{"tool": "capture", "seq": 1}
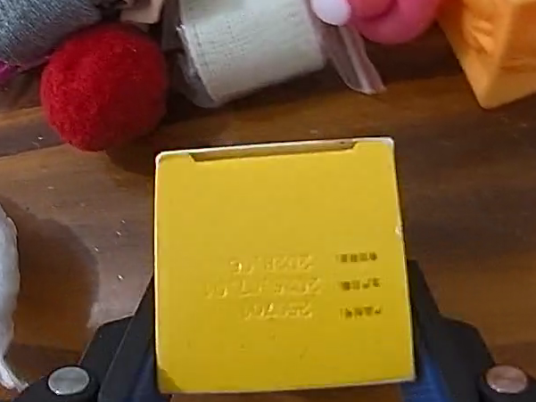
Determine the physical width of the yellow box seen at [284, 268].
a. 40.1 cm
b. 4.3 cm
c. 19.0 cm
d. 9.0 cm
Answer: b.
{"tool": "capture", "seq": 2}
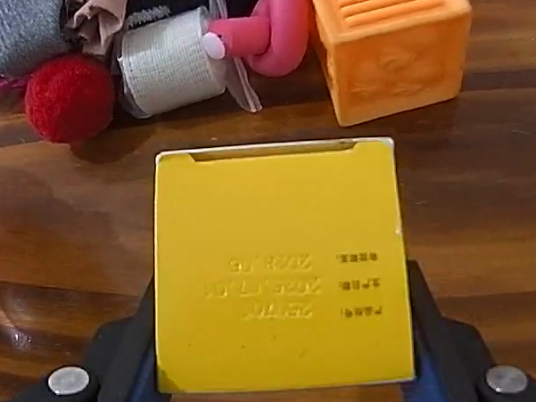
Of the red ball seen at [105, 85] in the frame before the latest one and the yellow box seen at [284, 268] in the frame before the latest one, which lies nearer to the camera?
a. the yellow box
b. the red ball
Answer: a.
